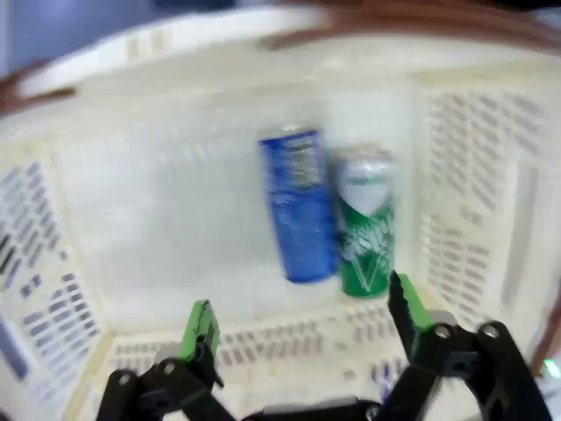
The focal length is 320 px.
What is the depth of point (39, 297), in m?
0.215
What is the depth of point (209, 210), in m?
0.291
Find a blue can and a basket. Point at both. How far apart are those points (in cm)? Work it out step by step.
Blue can: pixel (298, 210), depth ~ 24.9 cm
Basket: pixel (132, 203), depth ~ 28.1 cm
Difference across the image ~ 15.5 cm
Depth difference = 28.1 - 24.9 = 3.2 cm
Distance = sqrt(difference across the image**2 + depth difference**2) = sqrt(15.5**2 + 3.2**2) = 15.8 cm
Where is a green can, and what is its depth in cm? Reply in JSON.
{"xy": [366, 232], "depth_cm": 25.8}
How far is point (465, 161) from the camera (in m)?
0.214
